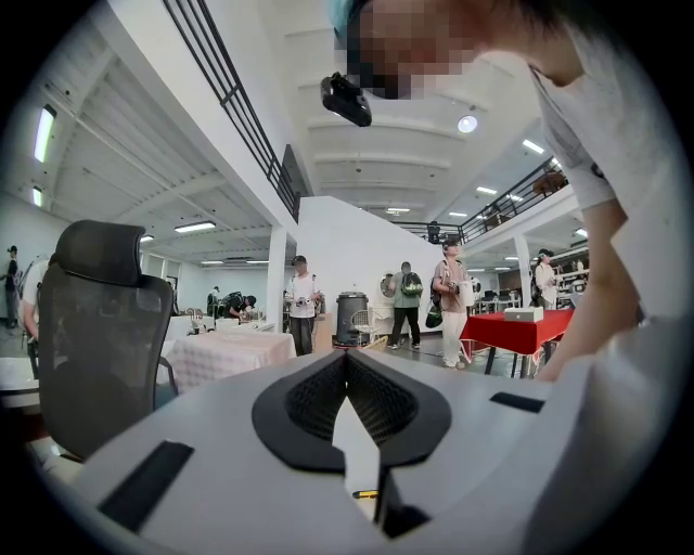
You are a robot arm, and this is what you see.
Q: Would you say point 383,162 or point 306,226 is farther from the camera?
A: point 383,162
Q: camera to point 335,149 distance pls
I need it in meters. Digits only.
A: 4.87
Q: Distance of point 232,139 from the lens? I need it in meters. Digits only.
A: 1.32
